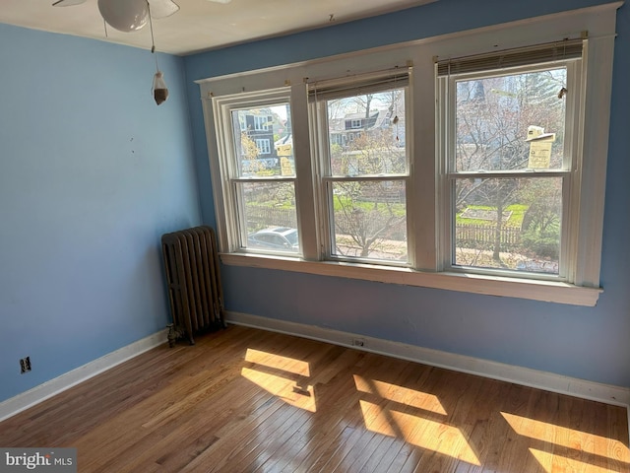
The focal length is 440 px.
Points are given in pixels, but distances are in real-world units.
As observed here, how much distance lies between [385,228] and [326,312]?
88 cm

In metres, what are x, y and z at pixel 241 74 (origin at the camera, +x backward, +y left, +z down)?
(-3.54, 0.59, -1.30)

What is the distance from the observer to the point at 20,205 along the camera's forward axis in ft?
9.23

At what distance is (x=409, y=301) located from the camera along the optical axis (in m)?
3.20

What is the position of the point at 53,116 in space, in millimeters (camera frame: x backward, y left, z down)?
(-2955, 1743, -798)

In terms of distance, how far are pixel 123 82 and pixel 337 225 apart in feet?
6.42

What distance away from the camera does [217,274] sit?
13.0ft

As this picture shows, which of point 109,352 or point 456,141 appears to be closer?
point 456,141

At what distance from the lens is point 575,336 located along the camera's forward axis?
267cm

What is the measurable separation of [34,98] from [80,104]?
0.30 m

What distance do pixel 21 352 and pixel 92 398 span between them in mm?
540

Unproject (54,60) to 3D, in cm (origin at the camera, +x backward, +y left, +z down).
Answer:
(-294, 173, -116)

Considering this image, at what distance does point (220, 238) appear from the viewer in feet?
13.3

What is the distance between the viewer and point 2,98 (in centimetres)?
270

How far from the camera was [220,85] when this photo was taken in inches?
145

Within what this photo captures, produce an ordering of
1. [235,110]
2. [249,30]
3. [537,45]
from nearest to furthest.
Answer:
[537,45] < [249,30] < [235,110]

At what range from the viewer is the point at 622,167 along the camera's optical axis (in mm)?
2383

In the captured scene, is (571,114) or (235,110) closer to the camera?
(571,114)

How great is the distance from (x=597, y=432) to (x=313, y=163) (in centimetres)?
245

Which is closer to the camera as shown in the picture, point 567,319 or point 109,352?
point 567,319

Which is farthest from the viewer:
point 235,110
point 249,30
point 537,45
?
point 235,110

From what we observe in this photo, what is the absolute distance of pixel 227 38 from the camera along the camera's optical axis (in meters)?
3.30

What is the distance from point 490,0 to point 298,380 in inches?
105
